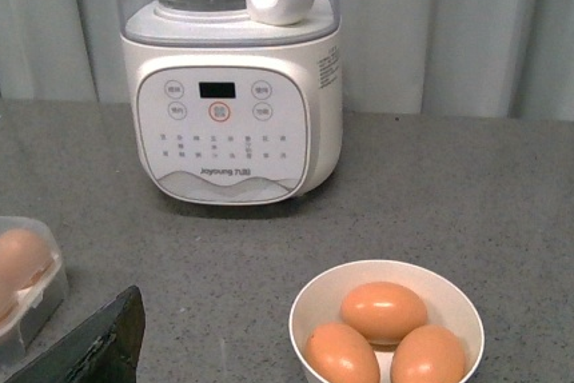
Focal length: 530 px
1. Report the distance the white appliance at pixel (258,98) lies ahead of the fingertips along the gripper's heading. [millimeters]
About 336 millimeters.
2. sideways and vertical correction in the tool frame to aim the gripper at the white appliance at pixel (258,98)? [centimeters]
The gripper should go 5.0 centimeters to the left and 8.9 centimeters down.
